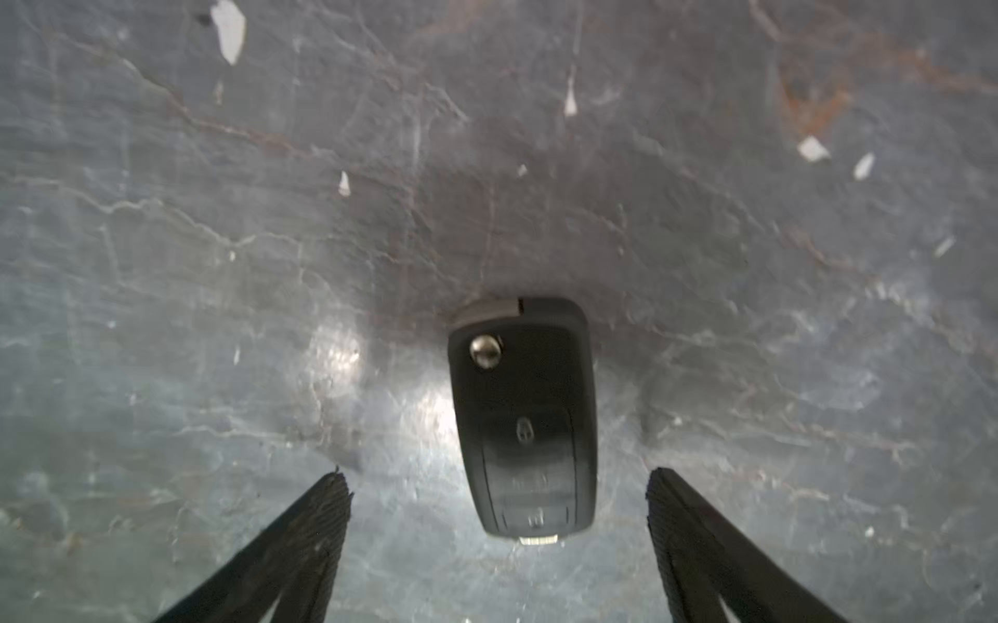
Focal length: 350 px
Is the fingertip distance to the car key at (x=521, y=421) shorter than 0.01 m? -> No.
